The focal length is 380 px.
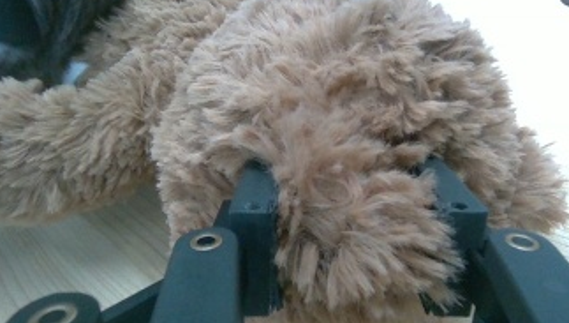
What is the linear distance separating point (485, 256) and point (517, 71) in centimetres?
22.2

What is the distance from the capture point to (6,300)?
0.663 feet

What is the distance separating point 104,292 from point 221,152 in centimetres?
14.2

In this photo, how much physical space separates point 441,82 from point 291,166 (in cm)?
3.9

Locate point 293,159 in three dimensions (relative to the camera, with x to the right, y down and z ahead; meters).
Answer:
(0.002, 0.000, 0.075)

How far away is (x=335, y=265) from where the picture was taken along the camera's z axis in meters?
0.07

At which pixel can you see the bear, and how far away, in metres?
[349,105], 0.080 metres

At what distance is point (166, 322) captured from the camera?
50 millimetres

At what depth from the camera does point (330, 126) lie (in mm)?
78

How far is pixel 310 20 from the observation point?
89 millimetres

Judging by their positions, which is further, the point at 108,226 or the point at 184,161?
the point at 108,226

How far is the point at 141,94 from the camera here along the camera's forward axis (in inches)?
6.76

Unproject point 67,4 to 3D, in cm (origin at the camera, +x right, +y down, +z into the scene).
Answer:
(-9.3, -6.8, 17.0)

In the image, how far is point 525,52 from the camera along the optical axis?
255 mm

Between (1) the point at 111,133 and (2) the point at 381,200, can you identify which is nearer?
(2) the point at 381,200

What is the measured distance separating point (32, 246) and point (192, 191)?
0.623 feet

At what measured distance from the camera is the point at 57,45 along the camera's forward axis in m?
0.17

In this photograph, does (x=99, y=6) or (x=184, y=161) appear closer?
(x=184, y=161)
